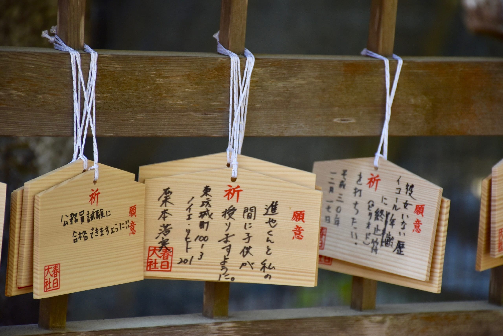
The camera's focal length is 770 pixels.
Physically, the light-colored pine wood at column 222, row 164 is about 138 millimetres in length.
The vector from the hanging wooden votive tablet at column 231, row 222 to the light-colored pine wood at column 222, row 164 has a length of 47 millimetres.
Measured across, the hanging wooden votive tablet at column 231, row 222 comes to 139 millimetres.
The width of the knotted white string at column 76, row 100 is 15 millimetres.
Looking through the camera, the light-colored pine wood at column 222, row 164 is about 622 millimetres away.
